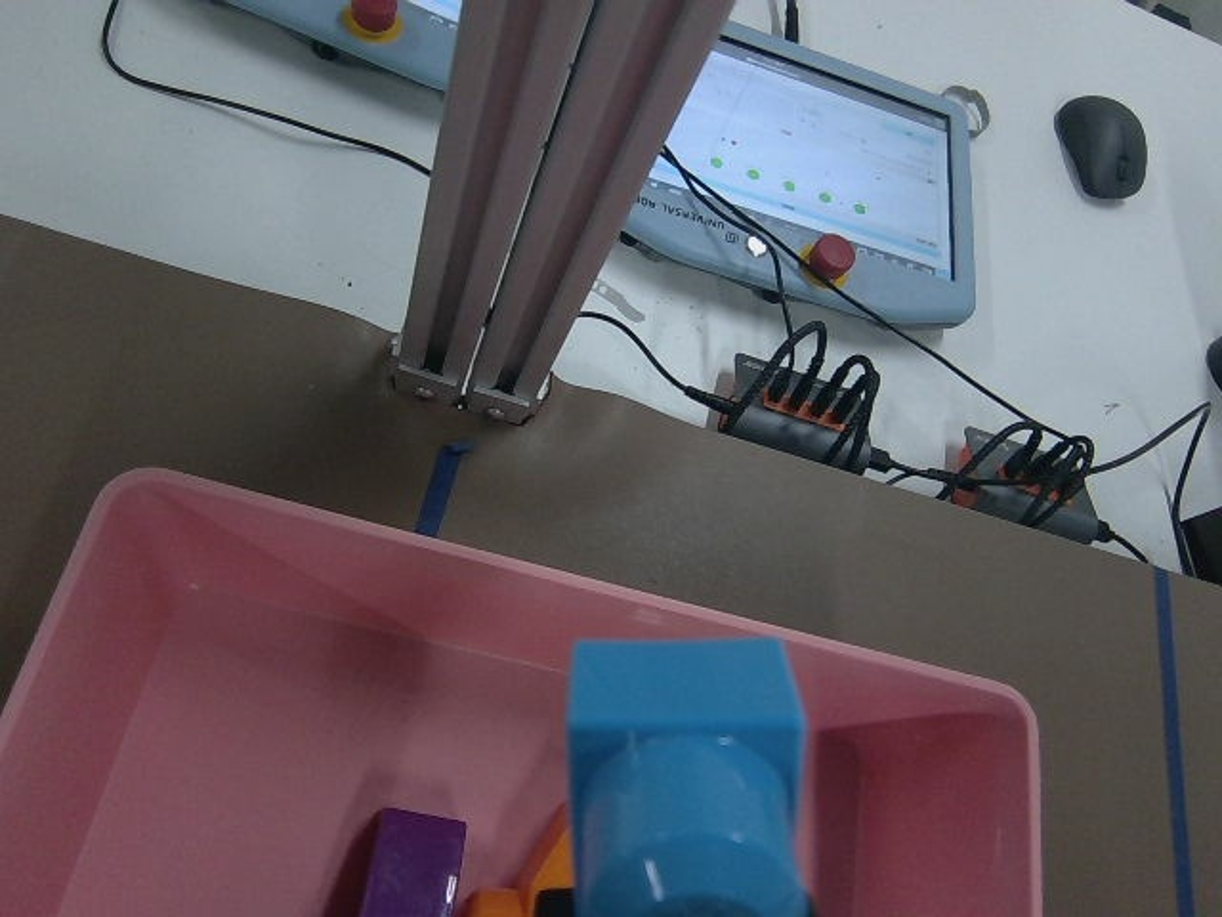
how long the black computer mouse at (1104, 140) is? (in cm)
About 10.1 cm, I think.
